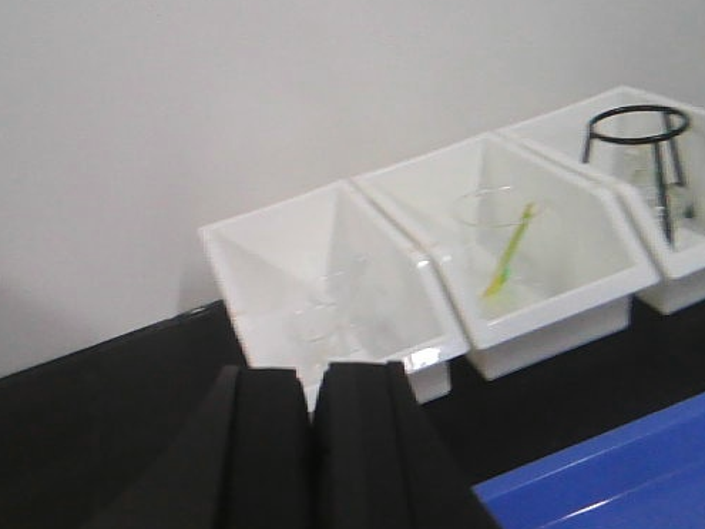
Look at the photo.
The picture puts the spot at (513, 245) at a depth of 60.1 cm.
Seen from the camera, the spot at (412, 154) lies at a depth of 76.9 cm.
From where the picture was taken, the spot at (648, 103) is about 70.5 cm away.
